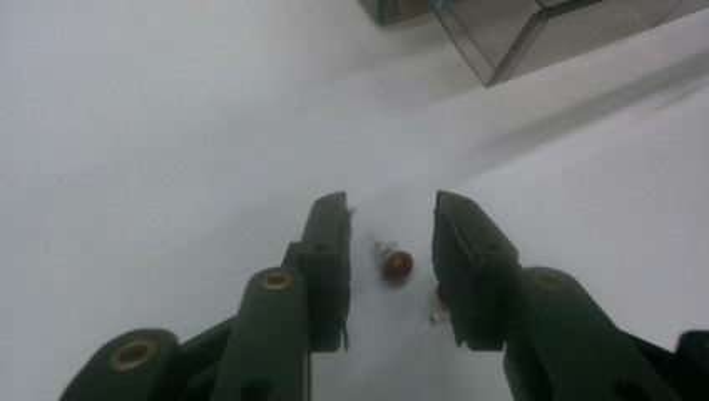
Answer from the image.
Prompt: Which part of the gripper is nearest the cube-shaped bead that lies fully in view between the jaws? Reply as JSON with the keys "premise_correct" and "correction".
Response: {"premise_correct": false, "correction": "The bead between the jaws is round, not cube-shaped."}

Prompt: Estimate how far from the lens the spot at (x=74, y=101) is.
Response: 14.8 centimetres.

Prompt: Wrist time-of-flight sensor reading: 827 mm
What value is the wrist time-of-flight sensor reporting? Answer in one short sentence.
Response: The wrist time-of-flight sensor reports 827 mm.

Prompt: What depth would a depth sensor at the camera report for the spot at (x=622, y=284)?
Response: 13.0 centimetres.

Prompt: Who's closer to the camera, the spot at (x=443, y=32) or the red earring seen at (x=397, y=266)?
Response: The red earring seen at (x=397, y=266).

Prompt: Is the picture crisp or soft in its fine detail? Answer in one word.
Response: Soft

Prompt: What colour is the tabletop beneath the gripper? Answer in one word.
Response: White

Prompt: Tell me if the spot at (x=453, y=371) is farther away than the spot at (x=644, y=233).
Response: No.

